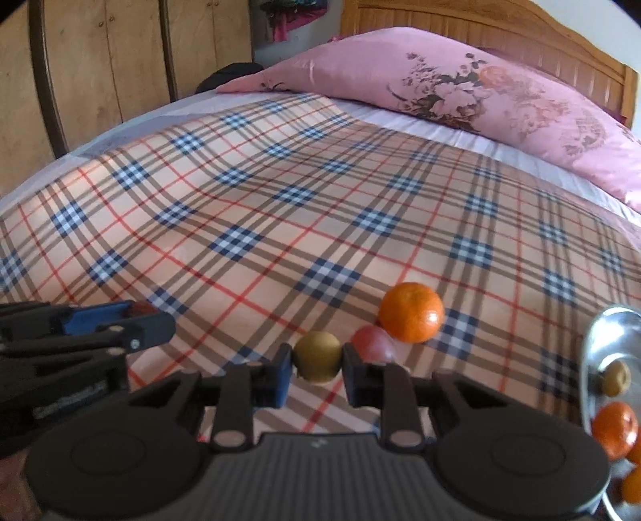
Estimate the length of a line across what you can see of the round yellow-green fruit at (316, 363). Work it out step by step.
Real span: about 2.3 cm
Edge pixels: (316, 332), (316, 383)
Span in the image = 383 - 332 = 51 px
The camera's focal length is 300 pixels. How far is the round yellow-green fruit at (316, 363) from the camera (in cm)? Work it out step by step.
Depth = focal length * real span / span in the image = 300 * 2.3 / 51 = 13.5 cm
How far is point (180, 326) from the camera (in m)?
0.21
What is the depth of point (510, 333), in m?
0.19
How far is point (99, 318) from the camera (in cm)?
14.2
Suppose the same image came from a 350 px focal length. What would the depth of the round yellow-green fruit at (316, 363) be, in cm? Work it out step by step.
Depth = focal length * real span / span in the image = 350 * 2.3 / 51 = 15.8 cm
